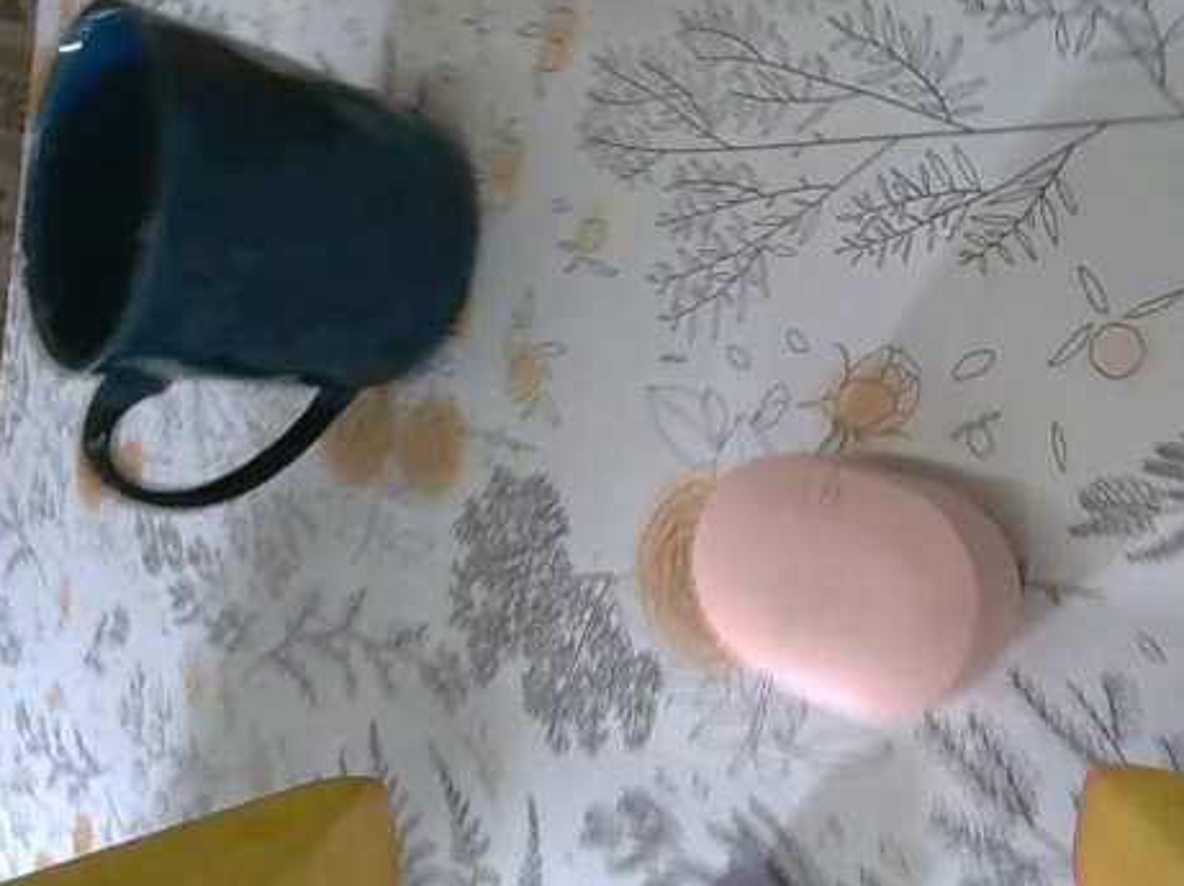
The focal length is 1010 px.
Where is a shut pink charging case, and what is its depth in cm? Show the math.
Pixel: (848, 586)
Endpoints: (692, 543), (1017, 631)
Size in the image = sqrt((1017 - 692)**2 + (631 - 543)**2) = 337 px
Physical size ~ 6.1 cm
Distance = focal length * physical size / size in the image = 1010 * 6.1 / 337 = 18.3 cm
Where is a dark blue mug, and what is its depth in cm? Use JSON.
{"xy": [229, 237], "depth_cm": 22.0}
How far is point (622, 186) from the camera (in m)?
0.242
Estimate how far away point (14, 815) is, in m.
0.492
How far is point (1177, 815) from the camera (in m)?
0.079
